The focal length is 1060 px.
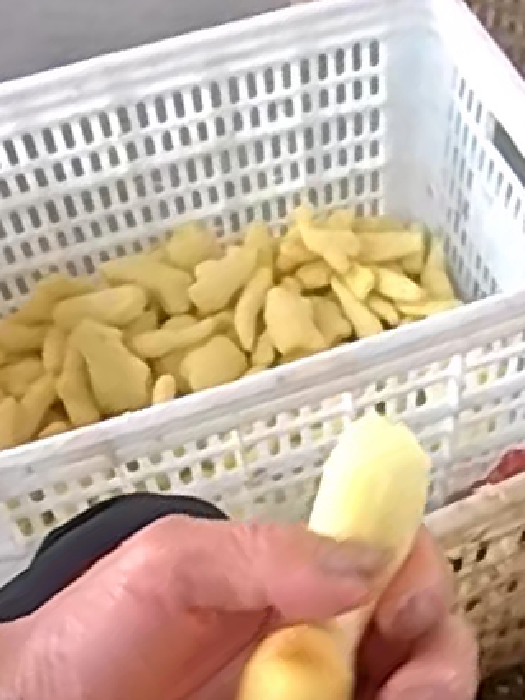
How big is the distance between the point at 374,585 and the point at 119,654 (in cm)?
6.6

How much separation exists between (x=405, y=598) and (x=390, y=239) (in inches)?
31.99

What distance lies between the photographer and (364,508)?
0.858 feet

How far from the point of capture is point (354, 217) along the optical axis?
106.2 centimetres

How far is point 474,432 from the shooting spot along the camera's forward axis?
2.721 ft

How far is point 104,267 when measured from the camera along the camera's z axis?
1.022 meters

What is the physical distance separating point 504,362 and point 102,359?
14.44 inches

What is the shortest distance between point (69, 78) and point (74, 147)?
67mm

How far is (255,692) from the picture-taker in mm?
245

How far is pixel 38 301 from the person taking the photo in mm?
1014

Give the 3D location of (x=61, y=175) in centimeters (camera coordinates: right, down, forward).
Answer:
(-17.4, -15.1, 94.1)

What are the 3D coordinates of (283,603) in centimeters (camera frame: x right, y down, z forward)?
(0.5, 5.9, 24.4)

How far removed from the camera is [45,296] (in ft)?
3.331

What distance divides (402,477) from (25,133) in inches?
27.59

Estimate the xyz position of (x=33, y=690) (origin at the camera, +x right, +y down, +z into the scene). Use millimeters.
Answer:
(-57, 86, 265)

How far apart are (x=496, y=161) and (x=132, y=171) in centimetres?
32.0

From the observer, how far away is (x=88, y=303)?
957 mm

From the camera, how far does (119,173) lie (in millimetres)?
959
